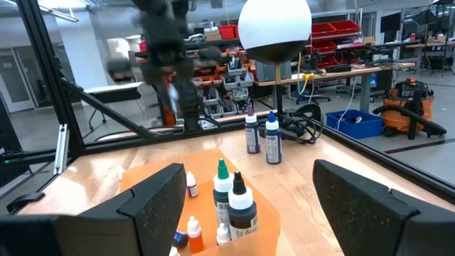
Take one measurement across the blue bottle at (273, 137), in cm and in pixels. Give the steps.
True size ≈ 11.3 cm
Edges: (273, 113), (273, 163)
Size in the image = 163 - 113 = 50 px
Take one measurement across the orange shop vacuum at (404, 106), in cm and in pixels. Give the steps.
True size ≈ 61.2 cm
Edges: (396, 83), (415, 137)
Size in the image = √((415 - 396)² + (137 - 83)²) = 57 px
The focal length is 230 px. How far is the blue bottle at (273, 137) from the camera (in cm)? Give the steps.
Depth = focal length × true size / size in the image = 230 × 11.3 / 50 = 52.0 cm
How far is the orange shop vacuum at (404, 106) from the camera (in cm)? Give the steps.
Depth = focal length × true size / size in the image = 230 × 61.2 / 57 = 246.9 cm
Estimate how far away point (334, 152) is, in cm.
54.1
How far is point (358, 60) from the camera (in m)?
2.825
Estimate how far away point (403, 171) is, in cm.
40.9
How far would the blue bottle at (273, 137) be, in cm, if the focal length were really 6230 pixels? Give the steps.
Depth = focal length × true size / size in the image = 6230 × 11.3 / 50 = 1408.0 cm
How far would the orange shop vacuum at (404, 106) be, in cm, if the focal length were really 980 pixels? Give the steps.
Depth = focal length × true size / size in the image = 980 × 61.2 / 57 = 1052.2 cm
